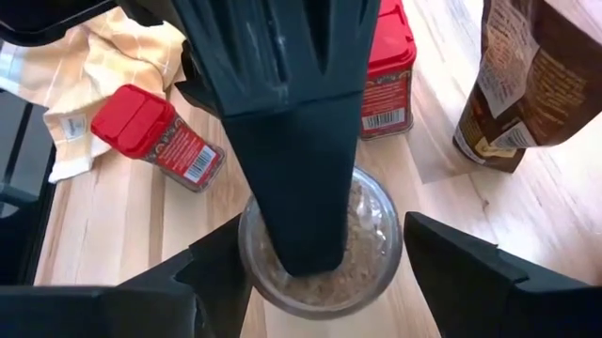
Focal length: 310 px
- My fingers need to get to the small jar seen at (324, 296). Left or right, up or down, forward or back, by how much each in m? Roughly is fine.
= 0.00 to the left, 0.01 down, 0.03 back
